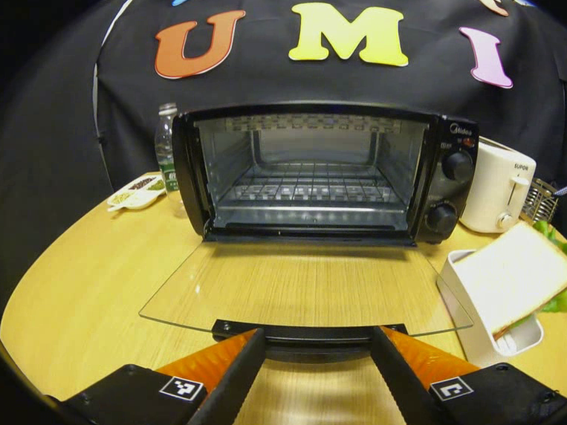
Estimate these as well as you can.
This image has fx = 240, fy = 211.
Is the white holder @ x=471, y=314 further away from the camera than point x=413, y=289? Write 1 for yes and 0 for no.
0

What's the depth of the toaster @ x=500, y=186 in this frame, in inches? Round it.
9 inches

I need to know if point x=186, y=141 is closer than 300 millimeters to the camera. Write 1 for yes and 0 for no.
1

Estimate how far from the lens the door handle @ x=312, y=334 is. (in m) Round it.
0.13 meters

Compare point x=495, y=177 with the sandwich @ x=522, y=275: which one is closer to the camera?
The sandwich @ x=522, y=275

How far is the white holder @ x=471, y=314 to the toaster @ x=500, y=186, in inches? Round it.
9 inches

